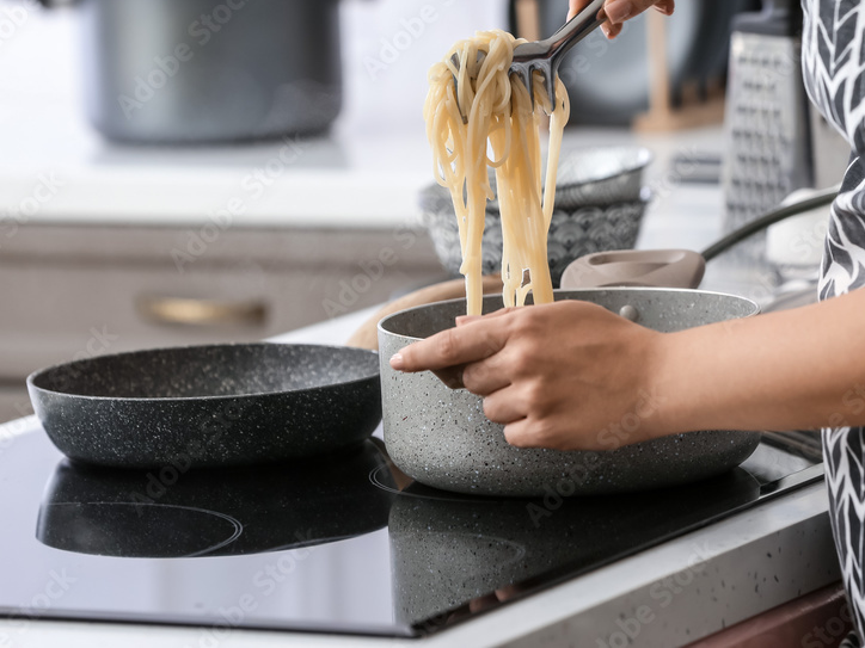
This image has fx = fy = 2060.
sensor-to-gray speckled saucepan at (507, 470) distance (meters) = 1.013
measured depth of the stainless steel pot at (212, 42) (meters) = 2.036
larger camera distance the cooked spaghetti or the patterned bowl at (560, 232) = patterned bowl
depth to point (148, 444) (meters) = 1.065
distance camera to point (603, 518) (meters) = 1.011
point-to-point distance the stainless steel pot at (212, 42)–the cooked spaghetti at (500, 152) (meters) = 0.971
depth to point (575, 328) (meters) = 0.933
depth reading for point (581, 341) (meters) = 0.930
